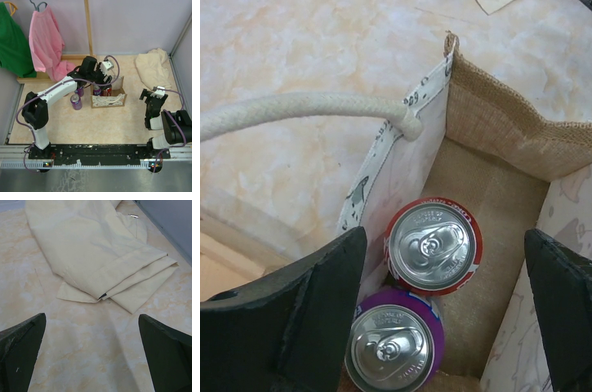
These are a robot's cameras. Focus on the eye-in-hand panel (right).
**Question:** pointing line of jaws within 20 mm of the canvas bag near (505,122)
(Y/N)
**Answer:** N.

